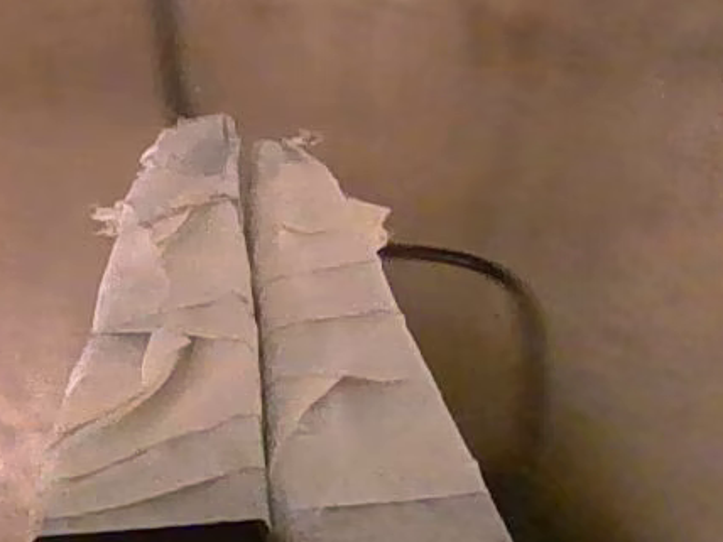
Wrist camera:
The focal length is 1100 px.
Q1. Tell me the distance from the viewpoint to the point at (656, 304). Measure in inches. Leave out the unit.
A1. 33.4

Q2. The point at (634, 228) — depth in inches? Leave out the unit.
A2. 32.2

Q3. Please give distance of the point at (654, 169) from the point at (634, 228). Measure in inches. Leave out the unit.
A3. 1.7

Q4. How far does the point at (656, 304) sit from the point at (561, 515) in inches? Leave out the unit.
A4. 6.9

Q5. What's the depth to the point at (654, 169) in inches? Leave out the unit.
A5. 31.8

